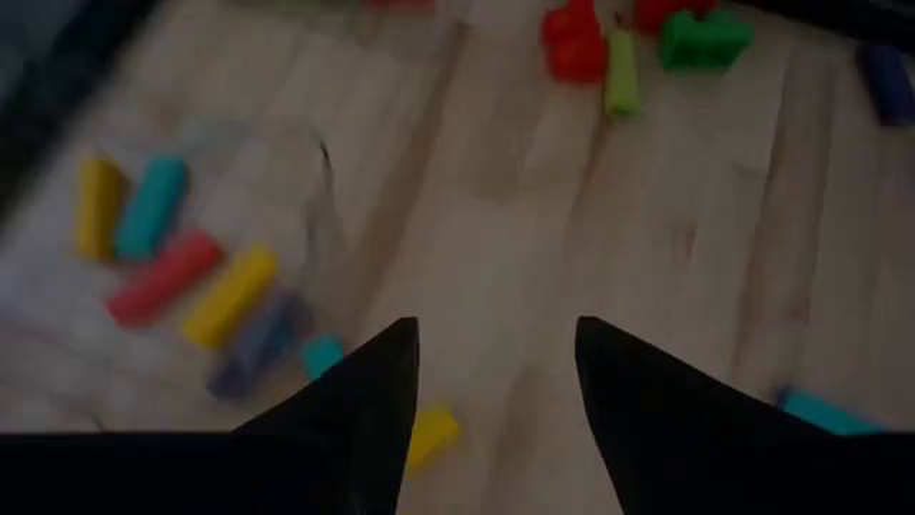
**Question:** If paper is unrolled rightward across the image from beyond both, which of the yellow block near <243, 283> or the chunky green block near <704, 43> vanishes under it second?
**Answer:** the chunky green block

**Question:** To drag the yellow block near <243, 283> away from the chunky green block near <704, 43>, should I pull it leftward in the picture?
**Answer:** yes

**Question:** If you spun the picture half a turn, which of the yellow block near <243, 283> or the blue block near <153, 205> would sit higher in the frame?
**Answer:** the yellow block

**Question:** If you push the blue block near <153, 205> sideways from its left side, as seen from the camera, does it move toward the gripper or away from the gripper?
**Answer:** toward the gripper

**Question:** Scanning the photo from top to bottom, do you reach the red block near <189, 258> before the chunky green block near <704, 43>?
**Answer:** no

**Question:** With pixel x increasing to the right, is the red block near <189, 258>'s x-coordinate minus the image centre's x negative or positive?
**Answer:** negative

